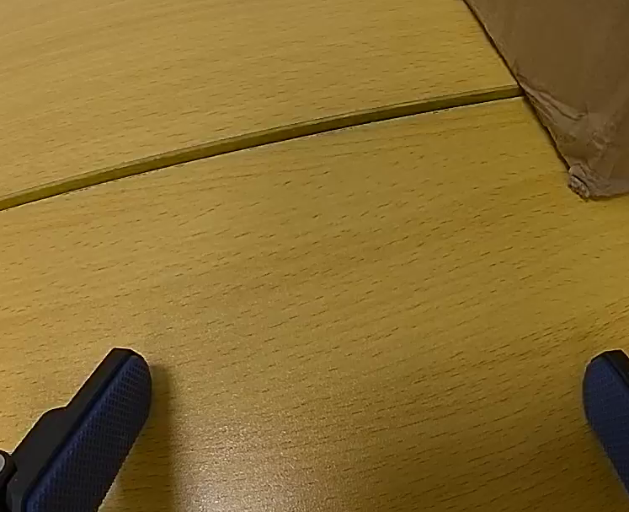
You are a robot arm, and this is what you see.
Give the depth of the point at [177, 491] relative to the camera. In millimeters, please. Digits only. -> 108
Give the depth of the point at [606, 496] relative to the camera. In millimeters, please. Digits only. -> 98
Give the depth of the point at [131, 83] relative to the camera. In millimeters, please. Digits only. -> 172
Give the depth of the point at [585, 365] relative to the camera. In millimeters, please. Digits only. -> 114
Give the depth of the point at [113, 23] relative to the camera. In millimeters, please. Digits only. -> 192
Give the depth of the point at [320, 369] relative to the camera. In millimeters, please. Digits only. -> 120
